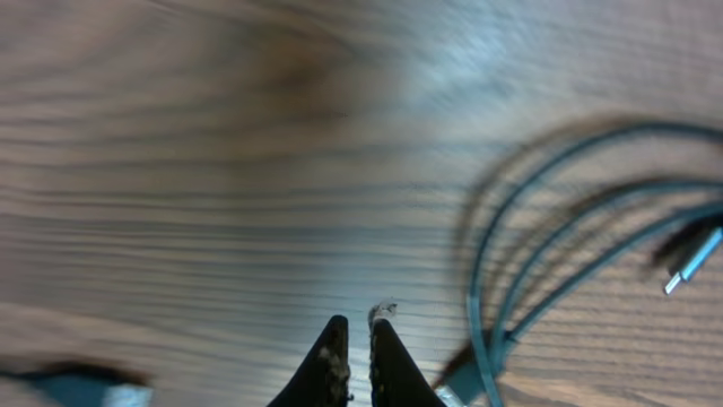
Is the small plug at [704, 244] left or right of the gripper, and by how much? No need to be exact. Tell me briefly. Answer: Around 133 mm to the right.
How far forward of the tool tip is the small plug at [704, 244], along the tool axis? No need to be exact. Tell me briefly. Answer: About 49 mm.
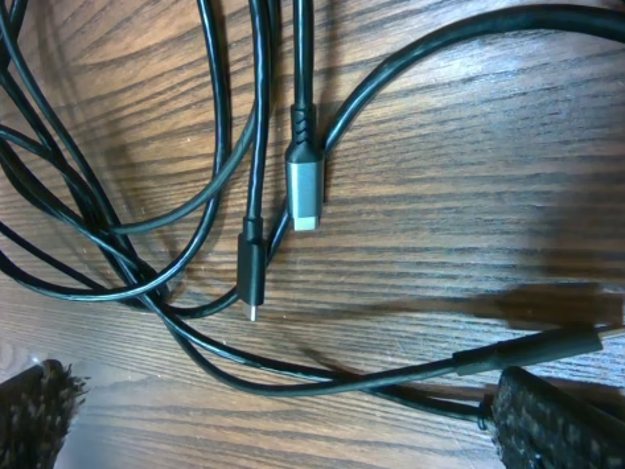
Is the plug at [303, 156] left or right of the gripper, and by how much? No need to be exact. Tell me briefly. Answer: Around 4 mm to the right.
How far forward of the tool tip is the plug at [303, 156], along the tool axis? No need to be exact. Tell me briefly. Answer: About 47 mm.
